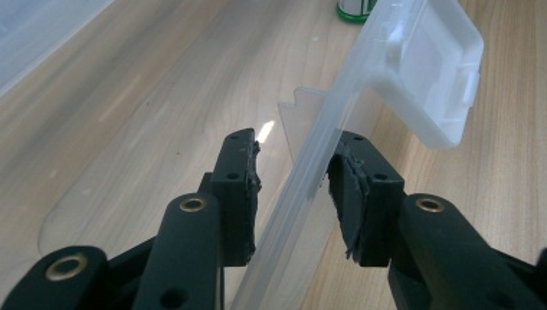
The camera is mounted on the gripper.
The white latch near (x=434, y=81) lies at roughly 13cm from the camera.
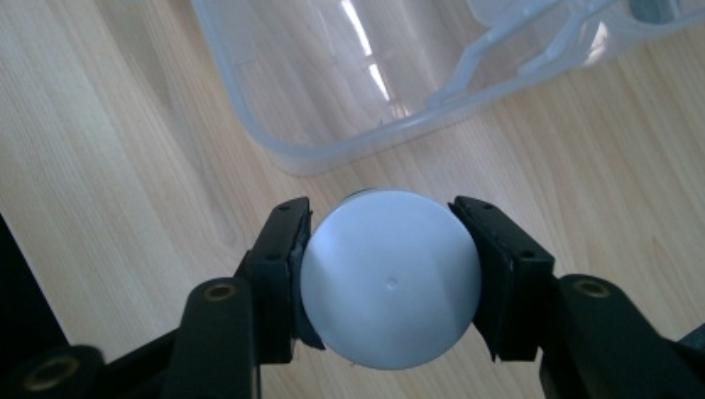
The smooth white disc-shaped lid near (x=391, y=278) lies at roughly 7cm from the camera.
